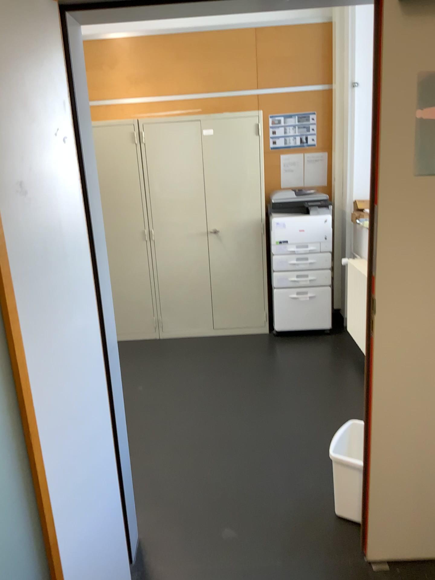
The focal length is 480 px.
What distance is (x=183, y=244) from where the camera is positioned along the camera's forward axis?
4180 mm

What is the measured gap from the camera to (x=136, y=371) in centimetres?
374

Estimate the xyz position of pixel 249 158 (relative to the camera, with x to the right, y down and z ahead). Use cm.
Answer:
(27, -103, 398)

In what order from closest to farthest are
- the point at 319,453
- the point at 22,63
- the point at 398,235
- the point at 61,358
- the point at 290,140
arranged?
the point at 22,63, the point at 61,358, the point at 398,235, the point at 319,453, the point at 290,140

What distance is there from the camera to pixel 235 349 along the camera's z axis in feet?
13.4

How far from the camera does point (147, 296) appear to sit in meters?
4.29

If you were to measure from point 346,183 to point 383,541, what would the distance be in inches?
120

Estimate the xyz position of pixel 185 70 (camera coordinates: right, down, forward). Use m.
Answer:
(-0.27, -1.89, 4.29)

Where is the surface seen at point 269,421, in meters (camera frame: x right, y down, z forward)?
(0.32, 0.82, 2.89)

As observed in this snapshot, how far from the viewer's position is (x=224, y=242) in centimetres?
416

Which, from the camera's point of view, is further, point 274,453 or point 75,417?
point 274,453

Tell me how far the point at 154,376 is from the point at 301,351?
1.21 metres

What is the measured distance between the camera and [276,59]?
4238 mm

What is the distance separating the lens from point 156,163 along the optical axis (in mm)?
4012

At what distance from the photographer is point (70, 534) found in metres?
1.48

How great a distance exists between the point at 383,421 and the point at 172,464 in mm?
1249

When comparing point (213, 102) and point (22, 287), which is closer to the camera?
point (22, 287)

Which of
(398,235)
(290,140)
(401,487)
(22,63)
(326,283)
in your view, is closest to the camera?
(22,63)

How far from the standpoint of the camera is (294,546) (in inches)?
77.2

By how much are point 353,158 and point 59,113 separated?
3256 millimetres

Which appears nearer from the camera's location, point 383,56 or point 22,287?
point 22,287

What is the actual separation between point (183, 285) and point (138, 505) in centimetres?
228

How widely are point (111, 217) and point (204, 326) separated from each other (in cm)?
125
